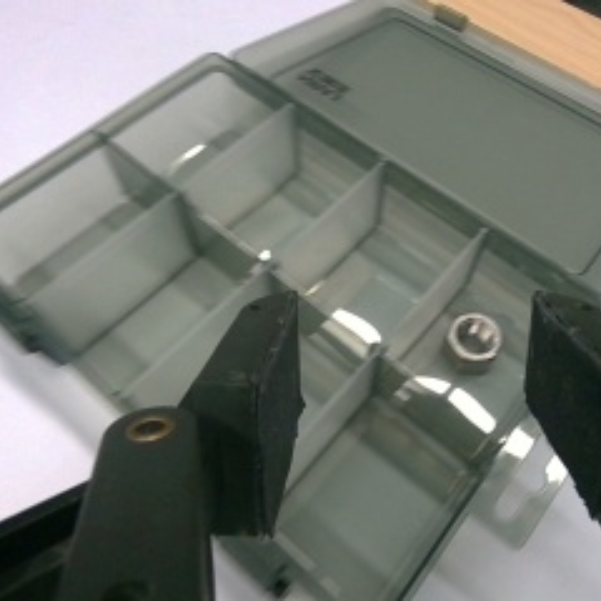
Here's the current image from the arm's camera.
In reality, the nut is 21mm wide.
